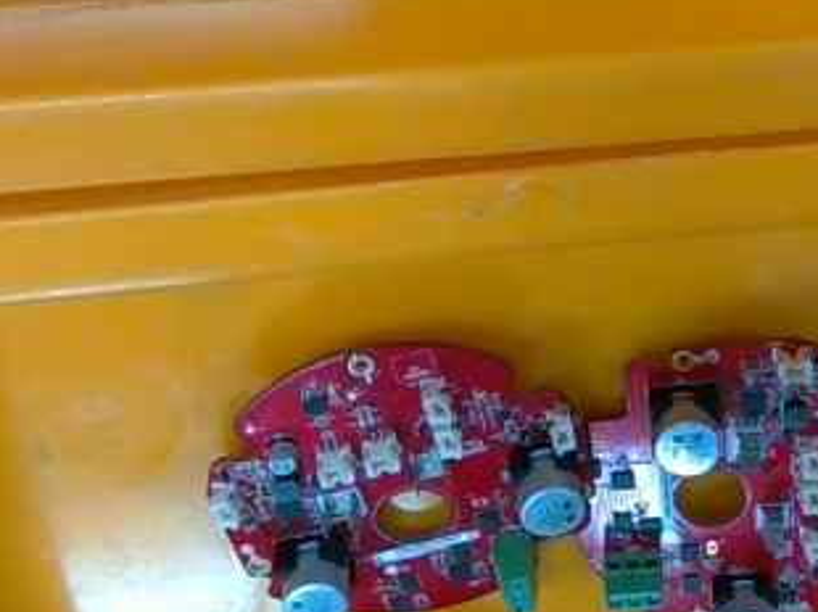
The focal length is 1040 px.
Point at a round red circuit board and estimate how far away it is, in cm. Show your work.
Position in the image: (352, 449)
Edge pixels: (209, 478), (587, 478)
Apparent size = 587 − 209 = 378 px
True size ≈ 9.0 cm
Distance = focal length × true size / apparent size = 1040 × 9.0 / 378 = 24.8 cm
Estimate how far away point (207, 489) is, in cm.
24.5
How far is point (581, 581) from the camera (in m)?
0.286
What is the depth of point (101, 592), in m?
0.269
